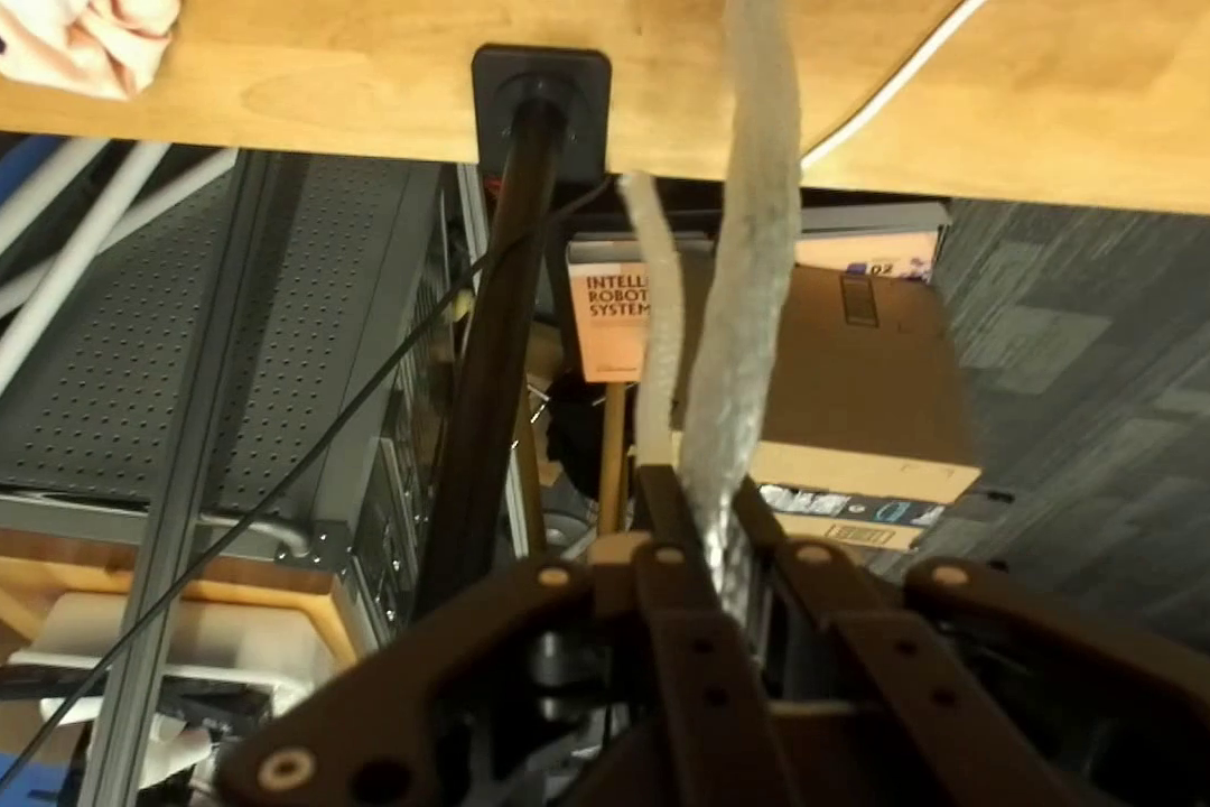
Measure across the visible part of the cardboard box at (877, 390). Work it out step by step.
True size: about 31.6 cm
Opposite edges: (854, 543), (895, 280)
Size in the image = sqrt((895 - 854)^2 + (543 - 280)^2) = 266 px
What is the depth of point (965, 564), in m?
0.123
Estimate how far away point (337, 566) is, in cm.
94.8
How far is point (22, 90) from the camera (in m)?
0.503
